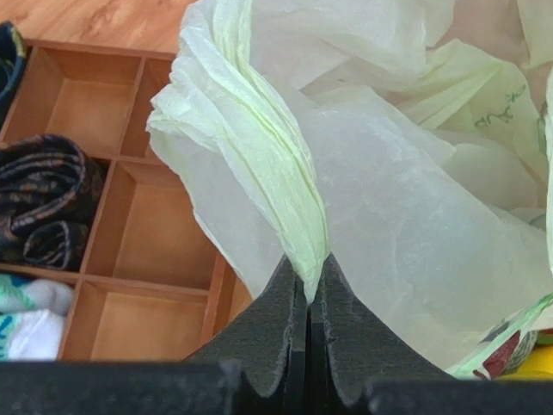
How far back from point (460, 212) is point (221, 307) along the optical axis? 5.8 in
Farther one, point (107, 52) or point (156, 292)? point (107, 52)
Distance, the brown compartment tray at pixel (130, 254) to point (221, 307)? 3.5 in
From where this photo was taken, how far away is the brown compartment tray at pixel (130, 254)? 16.3 in
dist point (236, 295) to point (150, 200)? 3.8 in
